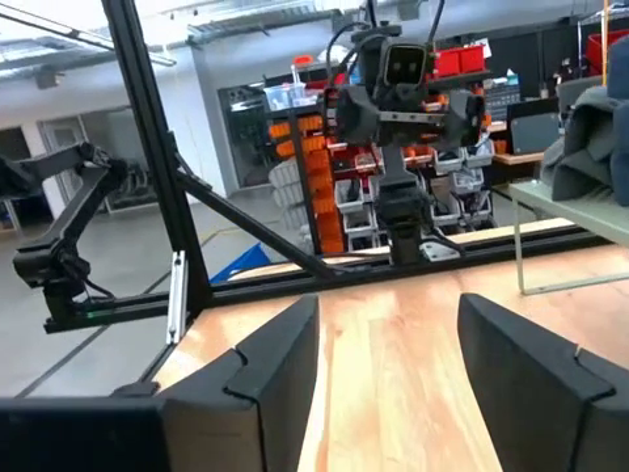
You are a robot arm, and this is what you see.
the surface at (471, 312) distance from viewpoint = 4 in
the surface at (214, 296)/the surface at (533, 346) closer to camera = the surface at (533, 346)
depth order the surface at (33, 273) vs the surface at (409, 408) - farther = the surface at (33, 273)
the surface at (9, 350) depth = 125 in
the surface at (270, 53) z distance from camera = 206 in
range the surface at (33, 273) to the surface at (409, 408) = 26 in
